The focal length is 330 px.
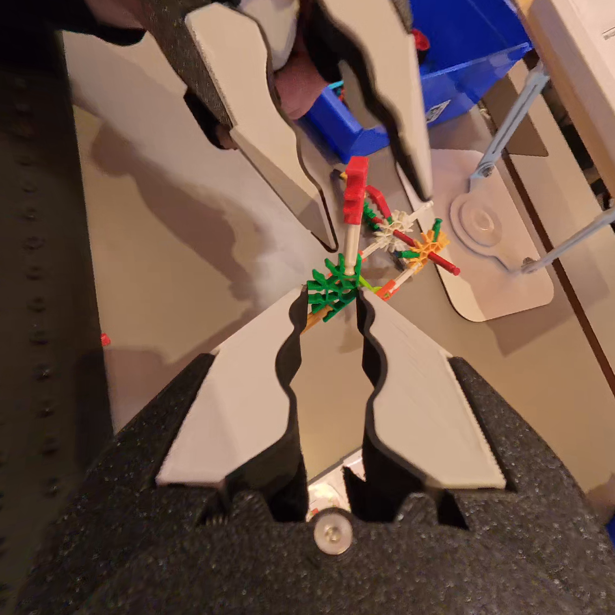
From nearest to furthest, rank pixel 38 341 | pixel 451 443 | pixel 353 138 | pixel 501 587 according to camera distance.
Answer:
pixel 501 587
pixel 451 443
pixel 38 341
pixel 353 138

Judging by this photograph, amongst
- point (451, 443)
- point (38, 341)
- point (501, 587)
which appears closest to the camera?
point (501, 587)

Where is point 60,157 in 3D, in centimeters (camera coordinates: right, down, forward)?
(-17.9, -10.9, 26.6)

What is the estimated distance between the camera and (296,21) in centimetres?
15.9

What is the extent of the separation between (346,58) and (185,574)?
183 millimetres

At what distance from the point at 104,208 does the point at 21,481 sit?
0.628 ft

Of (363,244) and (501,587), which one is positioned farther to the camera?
(363,244)

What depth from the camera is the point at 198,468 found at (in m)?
0.07

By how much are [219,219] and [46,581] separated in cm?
27.7

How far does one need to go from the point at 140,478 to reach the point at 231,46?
150 mm

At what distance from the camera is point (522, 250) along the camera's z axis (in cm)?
39.1

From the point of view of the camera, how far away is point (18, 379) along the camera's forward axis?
0.20 metres

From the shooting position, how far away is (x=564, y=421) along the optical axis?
12.59 inches

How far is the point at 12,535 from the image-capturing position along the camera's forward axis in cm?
17.6

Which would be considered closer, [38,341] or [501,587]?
[501,587]

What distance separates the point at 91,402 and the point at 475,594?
0.23 metres

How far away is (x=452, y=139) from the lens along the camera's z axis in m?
0.44

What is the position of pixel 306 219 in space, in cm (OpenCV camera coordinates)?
(0.1, -3.9, 15.0)

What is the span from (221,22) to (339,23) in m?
0.04

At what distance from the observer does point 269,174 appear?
0.14 m

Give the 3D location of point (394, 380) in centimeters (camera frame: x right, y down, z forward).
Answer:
(2.4, 2.0, 8.3)

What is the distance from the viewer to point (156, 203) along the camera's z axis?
0.29 metres

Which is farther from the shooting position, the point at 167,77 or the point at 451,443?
the point at 167,77
